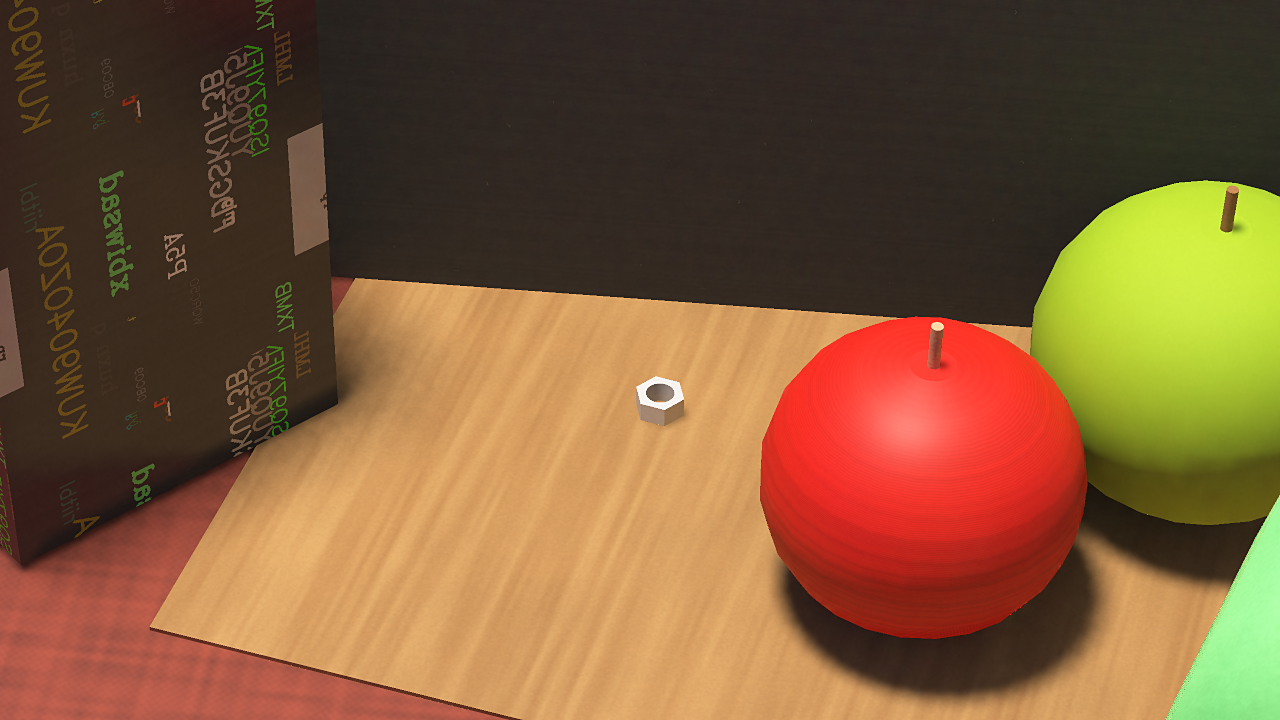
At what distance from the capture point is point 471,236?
77.5 centimetres

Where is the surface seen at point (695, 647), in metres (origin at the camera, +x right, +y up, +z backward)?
(0.011, -0.059, -0.702)

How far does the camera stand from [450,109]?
752 mm

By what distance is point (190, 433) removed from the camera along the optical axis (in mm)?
727

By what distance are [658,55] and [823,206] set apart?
0.176 feet

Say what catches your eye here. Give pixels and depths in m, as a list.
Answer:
- nut (659, 393): 0.756 m

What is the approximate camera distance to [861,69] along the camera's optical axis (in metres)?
0.735

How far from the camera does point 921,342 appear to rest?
68.2 centimetres

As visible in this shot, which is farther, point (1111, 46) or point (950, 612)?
point (1111, 46)

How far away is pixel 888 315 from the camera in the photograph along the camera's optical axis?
30.69 inches

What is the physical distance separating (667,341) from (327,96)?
9.4 centimetres

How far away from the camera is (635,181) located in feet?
2.495

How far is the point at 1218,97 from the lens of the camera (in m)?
0.731

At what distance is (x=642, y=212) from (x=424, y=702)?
13.4 cm

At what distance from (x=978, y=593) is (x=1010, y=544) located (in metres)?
0.012

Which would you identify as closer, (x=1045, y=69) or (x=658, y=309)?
(x=1045, y=69)

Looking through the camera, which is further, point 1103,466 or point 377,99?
point 377,99

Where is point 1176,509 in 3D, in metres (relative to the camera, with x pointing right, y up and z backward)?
(0.110, -0.031, -0.706)
